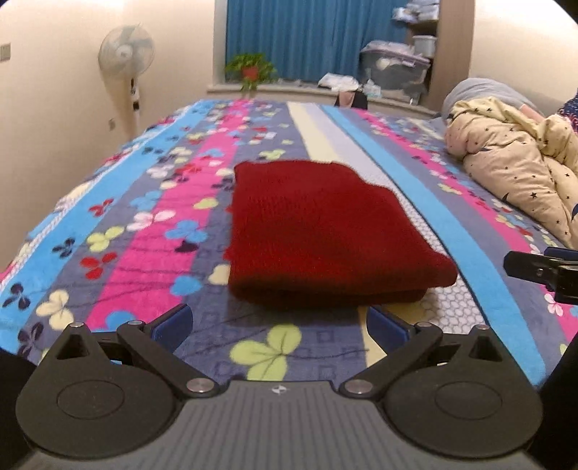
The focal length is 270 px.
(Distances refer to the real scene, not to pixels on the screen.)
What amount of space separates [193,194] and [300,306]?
0.33m

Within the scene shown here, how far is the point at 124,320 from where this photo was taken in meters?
0.26

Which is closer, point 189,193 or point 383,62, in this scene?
point 189,193

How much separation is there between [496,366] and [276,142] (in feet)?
2.73

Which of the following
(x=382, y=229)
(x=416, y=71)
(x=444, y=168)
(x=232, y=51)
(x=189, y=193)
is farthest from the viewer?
(x=232, y=51)

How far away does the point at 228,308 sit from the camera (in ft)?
0.97

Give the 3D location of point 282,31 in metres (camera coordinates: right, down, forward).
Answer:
(0.017, -2.035, 2.027)

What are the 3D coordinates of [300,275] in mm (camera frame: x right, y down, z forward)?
(20, 33, 262)

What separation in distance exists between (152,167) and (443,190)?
0.78 metres

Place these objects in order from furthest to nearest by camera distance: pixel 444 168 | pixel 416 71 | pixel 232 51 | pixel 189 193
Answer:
pixel 232 51, pixel 416 71, pixel 444 168, pixel 189 193

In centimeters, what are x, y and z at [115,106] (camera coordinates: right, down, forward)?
(-130.6, -107.0, 164.0)

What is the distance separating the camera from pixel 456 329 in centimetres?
27.6

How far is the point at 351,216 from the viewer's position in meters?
0.31

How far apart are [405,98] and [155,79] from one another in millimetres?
2111

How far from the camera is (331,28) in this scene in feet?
6.50

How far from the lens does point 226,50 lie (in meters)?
2.11

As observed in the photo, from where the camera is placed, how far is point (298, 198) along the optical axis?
0.34 m

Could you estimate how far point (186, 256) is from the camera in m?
0.36

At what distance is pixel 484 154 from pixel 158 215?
0.98 metres

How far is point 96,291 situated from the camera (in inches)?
11.23

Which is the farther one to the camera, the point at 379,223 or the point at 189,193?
the point at 189,193

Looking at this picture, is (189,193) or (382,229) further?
(189,193)

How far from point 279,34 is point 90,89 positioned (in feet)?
5.85
